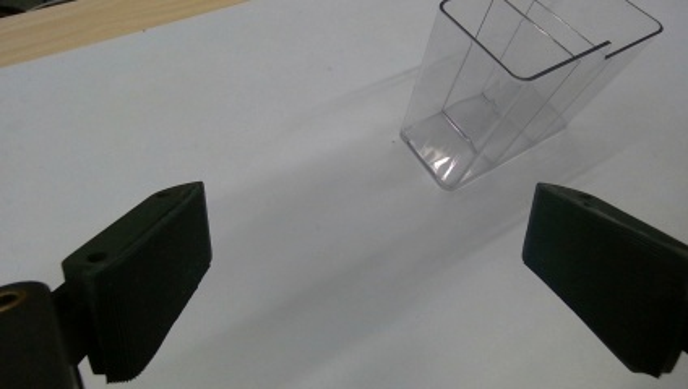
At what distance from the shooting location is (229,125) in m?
0.255

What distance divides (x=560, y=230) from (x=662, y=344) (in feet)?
0.097

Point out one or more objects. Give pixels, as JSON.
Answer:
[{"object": "clear plastic holder", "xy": [518, 89]}]

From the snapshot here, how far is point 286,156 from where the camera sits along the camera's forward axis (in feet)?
0.805

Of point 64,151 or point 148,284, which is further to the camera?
point 64,151

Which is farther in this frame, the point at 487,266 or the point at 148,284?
the point at 487,266

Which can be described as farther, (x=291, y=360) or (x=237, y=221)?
(x=237, y=221)

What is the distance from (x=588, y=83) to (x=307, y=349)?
0.220 metres

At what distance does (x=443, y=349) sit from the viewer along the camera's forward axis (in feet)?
0.635

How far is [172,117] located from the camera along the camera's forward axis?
0.255 metres

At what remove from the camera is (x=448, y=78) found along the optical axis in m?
0.190

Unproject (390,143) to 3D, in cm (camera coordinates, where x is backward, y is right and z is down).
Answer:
(-25.6, 3.3, -3.7)

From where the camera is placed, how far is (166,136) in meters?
0.247

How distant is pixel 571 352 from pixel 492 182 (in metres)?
0.112

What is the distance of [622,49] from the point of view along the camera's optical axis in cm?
18.9

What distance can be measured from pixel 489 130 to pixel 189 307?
0.190 meters

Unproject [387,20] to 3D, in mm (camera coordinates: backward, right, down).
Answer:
(-318, 39, -158)

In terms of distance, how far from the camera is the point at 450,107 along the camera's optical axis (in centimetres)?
20.1
